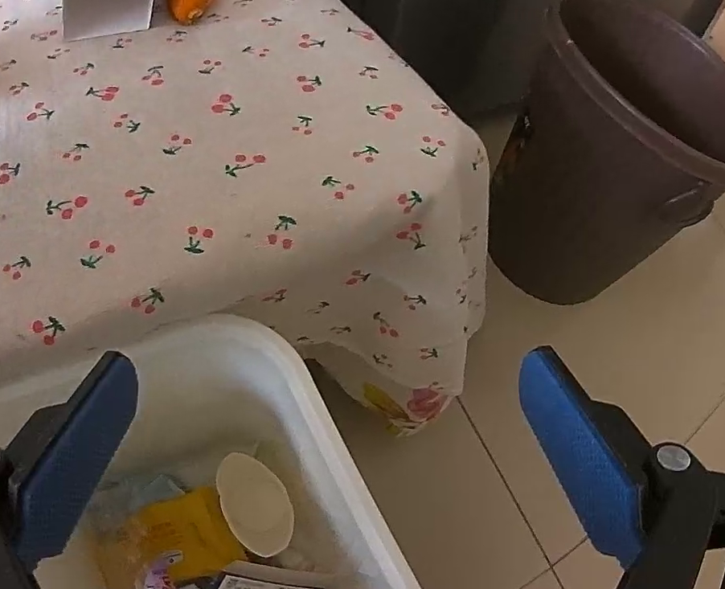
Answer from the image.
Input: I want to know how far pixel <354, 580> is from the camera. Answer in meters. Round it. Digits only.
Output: 0.29
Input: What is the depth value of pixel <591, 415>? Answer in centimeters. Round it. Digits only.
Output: 8
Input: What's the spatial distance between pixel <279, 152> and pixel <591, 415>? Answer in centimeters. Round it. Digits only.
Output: 17
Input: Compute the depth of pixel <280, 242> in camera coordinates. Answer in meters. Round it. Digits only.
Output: 0.19
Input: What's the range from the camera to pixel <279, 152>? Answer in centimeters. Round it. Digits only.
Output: 21
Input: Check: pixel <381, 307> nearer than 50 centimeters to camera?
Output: Yes
